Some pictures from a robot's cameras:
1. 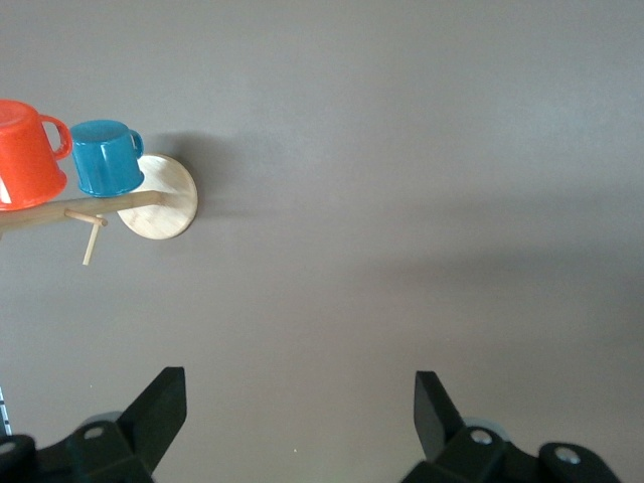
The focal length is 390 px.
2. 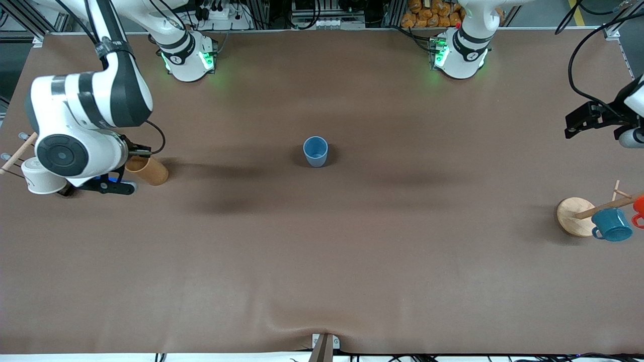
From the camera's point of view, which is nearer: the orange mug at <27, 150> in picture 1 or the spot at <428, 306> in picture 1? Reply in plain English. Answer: Looking at the orange mug at <27, 150> in picture 1 and the spot at <428, 306> in picture 1, what sits nearer the lens is the orange mug at <27, 150> in picture 1.
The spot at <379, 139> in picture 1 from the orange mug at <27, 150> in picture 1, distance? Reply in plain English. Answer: distance from the spot at <379, 139> in picture 1 to the orange mug at <27, 150> in picture 1 is roughly 16.2 in
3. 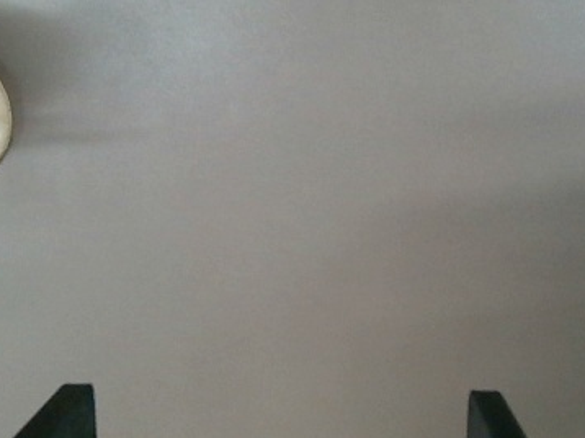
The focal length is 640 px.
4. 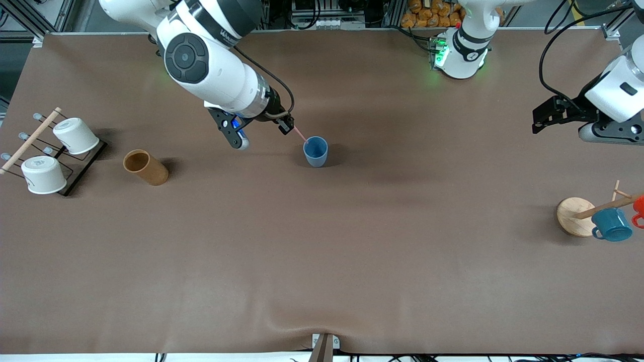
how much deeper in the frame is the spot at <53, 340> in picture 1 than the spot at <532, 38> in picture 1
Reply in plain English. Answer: The extra depth of the spot at <53, 340> in picture 1 over the spot at <532, 38> in picture 1 is 6.0 in.
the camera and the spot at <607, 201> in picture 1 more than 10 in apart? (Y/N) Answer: Y
